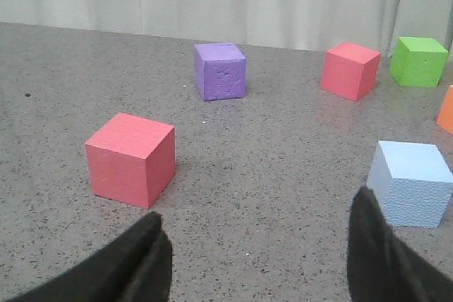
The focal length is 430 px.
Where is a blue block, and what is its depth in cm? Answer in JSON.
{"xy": [411, 180], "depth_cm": 39.5}
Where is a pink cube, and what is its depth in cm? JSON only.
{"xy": [130, 152], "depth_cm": 38.7}
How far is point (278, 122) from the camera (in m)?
0.57
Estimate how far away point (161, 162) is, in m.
0.42
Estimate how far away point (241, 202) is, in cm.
43.5
